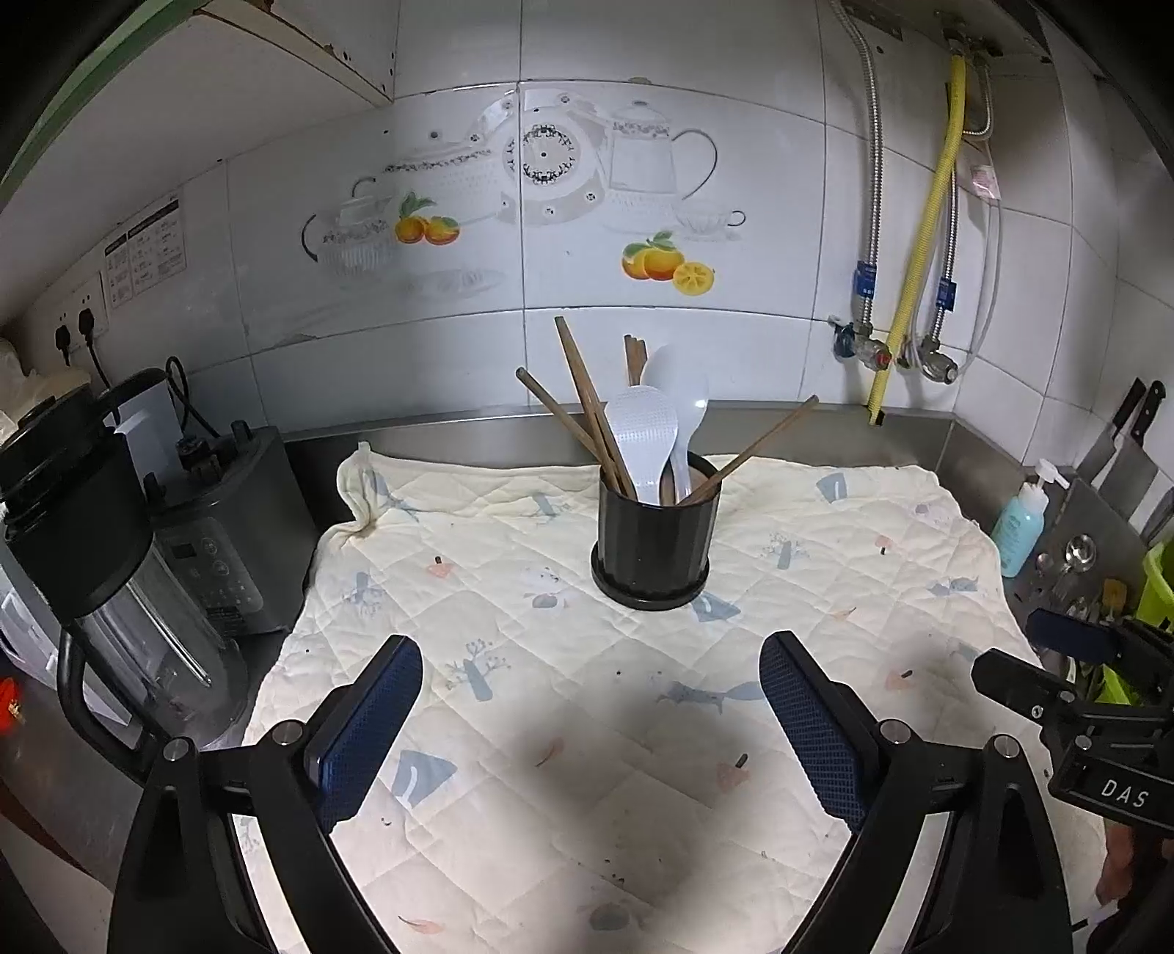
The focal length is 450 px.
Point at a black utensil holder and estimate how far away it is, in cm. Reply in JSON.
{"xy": [650, 558], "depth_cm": 36.5}
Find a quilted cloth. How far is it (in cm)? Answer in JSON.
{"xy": [593, 776], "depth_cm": 26.8}
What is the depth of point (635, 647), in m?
0.361
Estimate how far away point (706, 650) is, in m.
0.357
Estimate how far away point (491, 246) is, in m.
0.381
